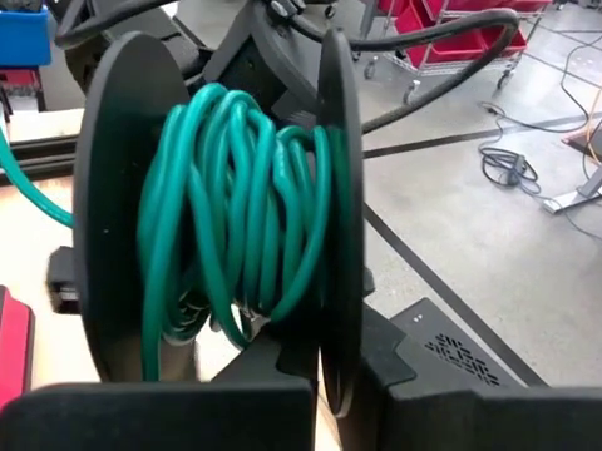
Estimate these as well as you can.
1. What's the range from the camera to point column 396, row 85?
3.10 metres
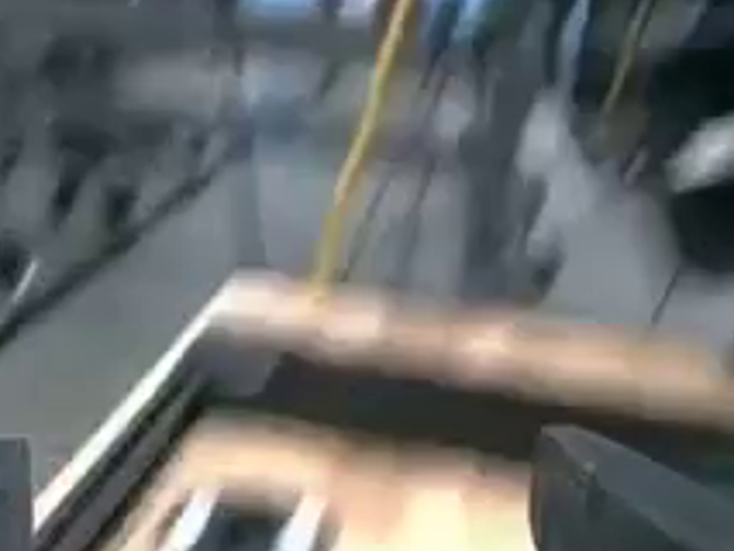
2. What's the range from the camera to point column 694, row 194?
0.28 metres
